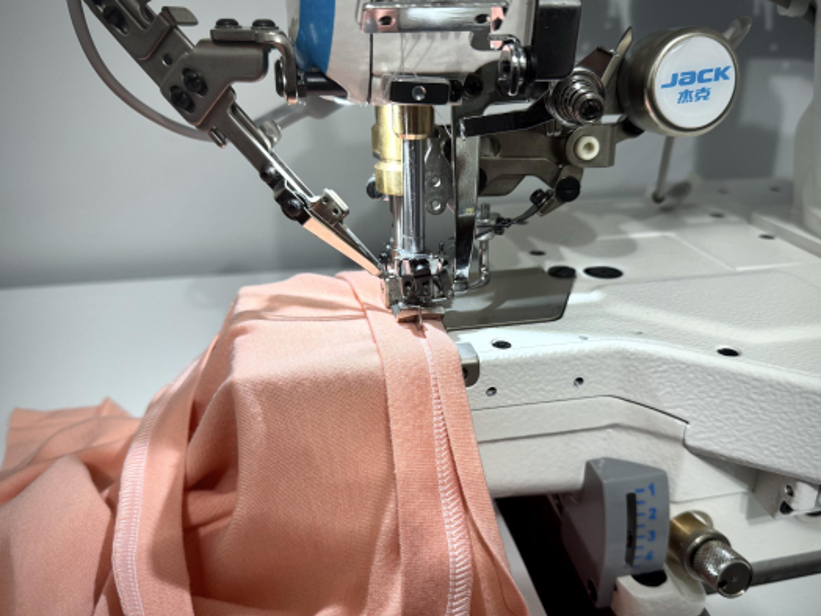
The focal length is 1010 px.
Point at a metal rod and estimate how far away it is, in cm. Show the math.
Pixel: (412, 196)
Opposite edges: (412, 253), (414, 140)
Size in the image = sqrt((414 - 412)**2 + (253 - 140)**2) = 113 px
Actual size ~ 4.3 cm
Depth = focal length * actual size / size in the image = 1010 * 4.3 / 113 = 38.4 cm
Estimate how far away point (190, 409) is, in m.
0.405
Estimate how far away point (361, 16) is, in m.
0.338
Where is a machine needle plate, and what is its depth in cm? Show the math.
Pixel: (511, 301)
Opposite edges: (445, 315), (571, 287)
Size in the image = sqrt((571 - 445)**2 + (315 - 287)**2) = 129 px
Actual size ~ 5.5 cm
Depth = focal length * actual size / size in the image = 1010 * 5.5 / 129 = 43.1 cm
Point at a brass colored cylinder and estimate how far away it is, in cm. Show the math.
Pixel: (387, 152)
Opposite edges: (383, 107), (390, 195)
Size in the image = sqrt((390 - 383)**2 + (195 - 107)**2) = 88 px
Actual size ~ 3.4 cm
Depth = focal length * actual size / size in the image = 1010 * 3.4 / 88 = 39.0 cm
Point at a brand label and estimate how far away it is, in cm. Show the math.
Pixel: (694, 82)
Opposite edges: (677, 126), (712, 39)
Size in the image = sqrt((712 - 677)**2 + (126 - 39)**2) = 94 px
Actual size ~ 3.7 cm
Depth = focal length * actual size / size in the image = 1010 * 3.7 / 94 = 39.8 cm
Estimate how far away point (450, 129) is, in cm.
39.3
